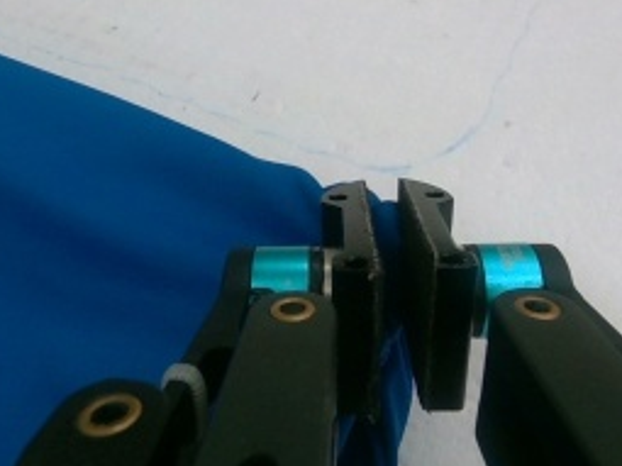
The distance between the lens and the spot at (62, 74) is 0.205 m.
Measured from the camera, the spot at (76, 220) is 0.161 m away.
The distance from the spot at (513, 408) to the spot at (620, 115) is 0.139 m.
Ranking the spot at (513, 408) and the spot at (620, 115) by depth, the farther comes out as the spot at (620, 115).
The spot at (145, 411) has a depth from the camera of 0.060 m.
